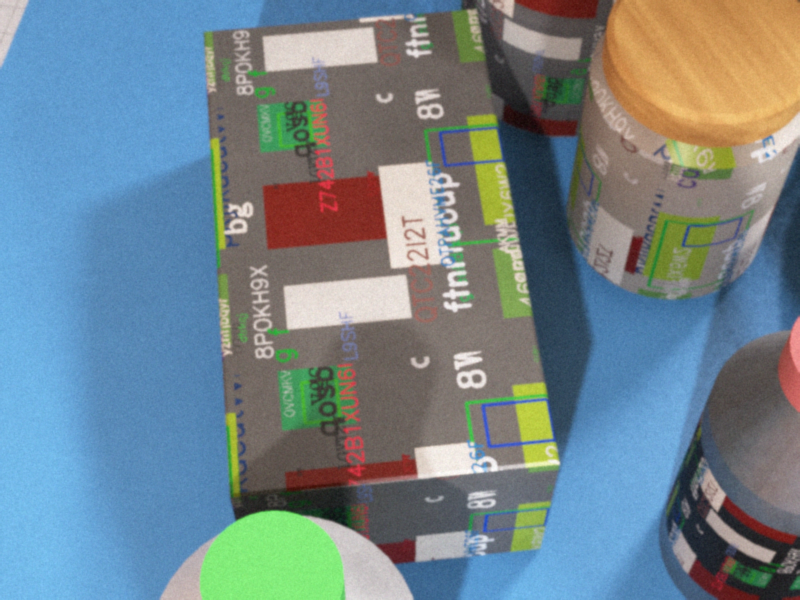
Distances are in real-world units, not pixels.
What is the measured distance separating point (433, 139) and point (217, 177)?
0.068 meters

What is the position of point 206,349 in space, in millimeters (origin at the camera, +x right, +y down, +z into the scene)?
(-65, 17, 495)

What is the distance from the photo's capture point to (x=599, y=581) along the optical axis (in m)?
0.454

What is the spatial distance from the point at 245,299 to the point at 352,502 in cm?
6.7

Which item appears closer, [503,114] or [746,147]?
[746,147]

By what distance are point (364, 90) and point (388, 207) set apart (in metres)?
0.046

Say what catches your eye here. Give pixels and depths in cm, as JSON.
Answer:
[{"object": "jar", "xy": [685, 141], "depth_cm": 43.0}]

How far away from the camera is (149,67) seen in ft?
1.828

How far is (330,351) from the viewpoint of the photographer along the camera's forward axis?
1.382 ft

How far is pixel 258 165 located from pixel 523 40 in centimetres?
10.5

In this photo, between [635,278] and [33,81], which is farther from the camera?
[33,81]

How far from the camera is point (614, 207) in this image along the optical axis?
46.9 centimetres

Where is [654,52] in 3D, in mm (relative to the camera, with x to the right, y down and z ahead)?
(74, -72, 431)

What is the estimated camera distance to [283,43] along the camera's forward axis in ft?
1.574

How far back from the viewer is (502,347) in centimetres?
42.2

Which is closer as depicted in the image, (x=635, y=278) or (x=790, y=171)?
(x=635, y=278)

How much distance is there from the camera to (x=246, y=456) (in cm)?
40.4

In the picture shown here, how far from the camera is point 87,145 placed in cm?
53.9
